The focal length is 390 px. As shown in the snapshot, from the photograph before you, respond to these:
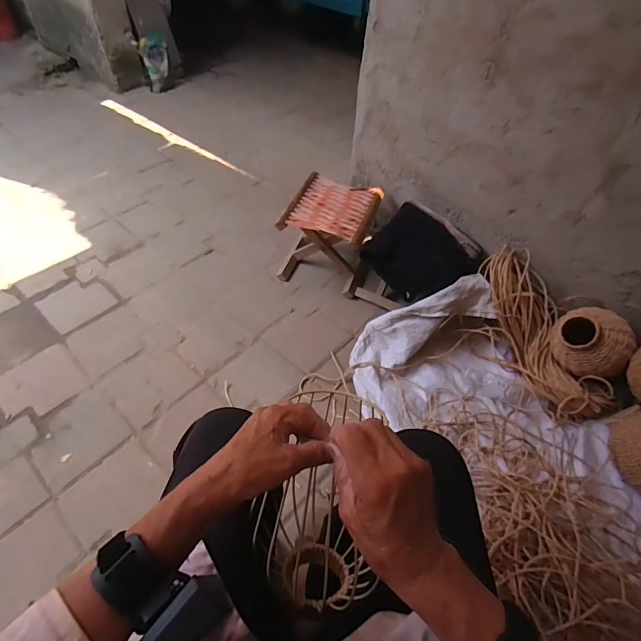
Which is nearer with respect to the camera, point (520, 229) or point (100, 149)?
point (520, 229)

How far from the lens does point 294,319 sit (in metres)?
1.235

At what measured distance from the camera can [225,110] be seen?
2.171m

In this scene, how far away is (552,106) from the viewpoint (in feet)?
2.971

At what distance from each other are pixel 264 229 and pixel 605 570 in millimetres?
1364

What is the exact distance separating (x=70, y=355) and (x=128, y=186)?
0.906m

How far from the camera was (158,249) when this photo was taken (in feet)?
4.626

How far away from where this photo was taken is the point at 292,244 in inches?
56.35

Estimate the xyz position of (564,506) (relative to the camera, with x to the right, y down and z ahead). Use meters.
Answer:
(0.561, 0.429, 0.887)

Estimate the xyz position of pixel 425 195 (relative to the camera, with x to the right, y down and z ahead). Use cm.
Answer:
(34.7, -41.2, 127.3)

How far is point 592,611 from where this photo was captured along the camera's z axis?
70.8 cm

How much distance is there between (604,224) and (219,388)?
1084 mm

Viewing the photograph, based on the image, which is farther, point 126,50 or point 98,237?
point 126,50

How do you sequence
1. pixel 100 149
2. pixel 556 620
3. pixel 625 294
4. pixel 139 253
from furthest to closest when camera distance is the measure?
pixel 100 149, pixel 139 253, pixel 625 294, pixel 556 620

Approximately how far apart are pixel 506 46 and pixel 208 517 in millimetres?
1125

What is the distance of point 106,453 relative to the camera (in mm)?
915

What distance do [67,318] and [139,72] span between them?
189.1 cm

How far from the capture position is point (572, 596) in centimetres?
71.8

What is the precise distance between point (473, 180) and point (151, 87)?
7.172 ft

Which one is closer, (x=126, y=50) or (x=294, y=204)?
(x=294, y=204)

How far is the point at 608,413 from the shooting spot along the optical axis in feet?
3.349

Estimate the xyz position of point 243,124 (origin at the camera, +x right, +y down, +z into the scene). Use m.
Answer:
(-0.417, -1.066, 2.091)

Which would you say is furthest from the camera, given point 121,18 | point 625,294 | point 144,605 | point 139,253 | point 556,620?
point 121,18
